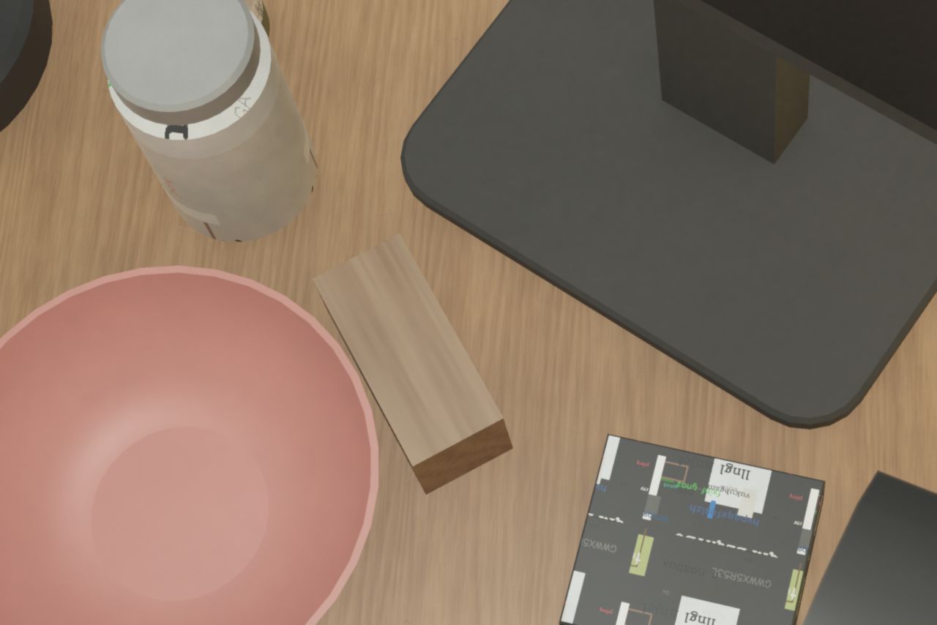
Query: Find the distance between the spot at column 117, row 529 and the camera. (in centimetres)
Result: 87 centimetres
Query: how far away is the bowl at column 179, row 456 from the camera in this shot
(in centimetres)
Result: 88 centimetres
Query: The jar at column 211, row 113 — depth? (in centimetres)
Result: 81 centimetres
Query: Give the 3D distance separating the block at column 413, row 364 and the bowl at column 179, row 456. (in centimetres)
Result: 11 centimetres
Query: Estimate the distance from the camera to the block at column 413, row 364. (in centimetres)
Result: 85 centimetres
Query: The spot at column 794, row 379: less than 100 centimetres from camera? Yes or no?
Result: Yes
